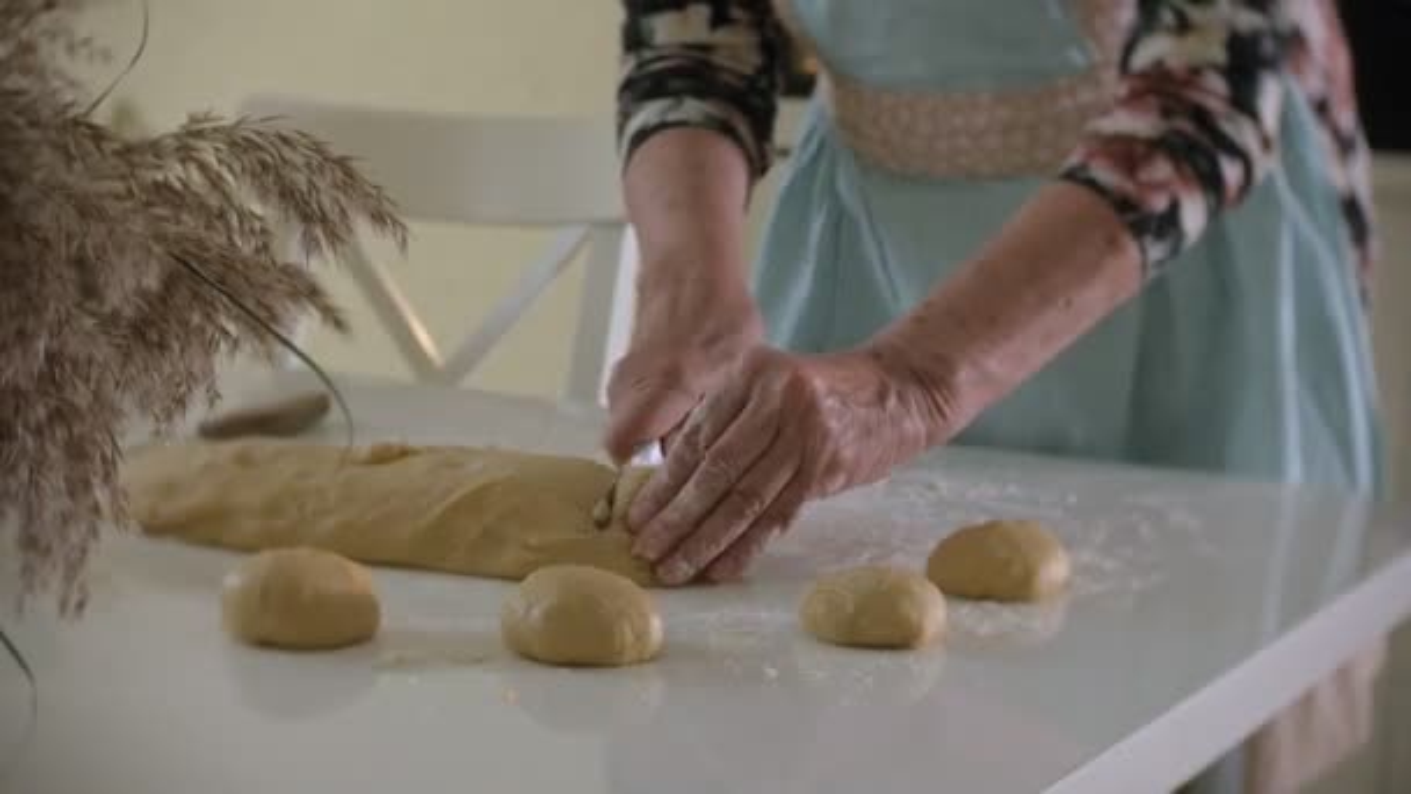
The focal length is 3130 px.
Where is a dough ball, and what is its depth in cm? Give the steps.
Pixel: (581, 618)
Edge pixels: (502, 611), (660, 625)
Span in the image = √((660 - 502)² + (625 - 611)²) = 159 px
Real span ≈ 8.4 cm
Depth = focal length · real span / span in the image = 3130 · 8.4 / 159 = 165.4 cm
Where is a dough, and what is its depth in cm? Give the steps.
Pixel: (384, 504)
Edge pixels: (124, 486), (620, 523)
Span in the image = √((620 - 124)² + (523 - 486)²) = 497 px
Real span ≈ 30.0 cm
Depth = focal length · real span / span in the image = 3130 · 30.0 / 497 = 188.9 cm
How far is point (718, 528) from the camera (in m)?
1.820
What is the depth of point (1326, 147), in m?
2.326
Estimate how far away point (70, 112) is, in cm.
131.2
